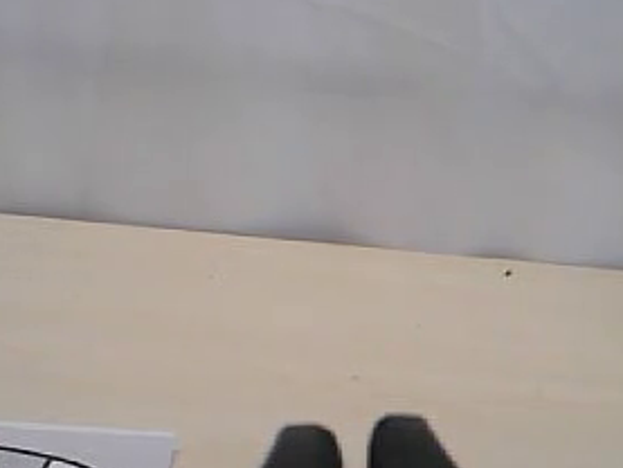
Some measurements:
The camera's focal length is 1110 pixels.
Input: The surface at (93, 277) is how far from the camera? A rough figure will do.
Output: 652 mm.
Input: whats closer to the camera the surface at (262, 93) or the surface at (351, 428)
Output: The surface at (351, 428).
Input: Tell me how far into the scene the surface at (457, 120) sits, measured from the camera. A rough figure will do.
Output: 692 mm.
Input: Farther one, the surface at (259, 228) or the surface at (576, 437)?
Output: The surface at (259, 228).
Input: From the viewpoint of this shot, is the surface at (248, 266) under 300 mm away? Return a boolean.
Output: False
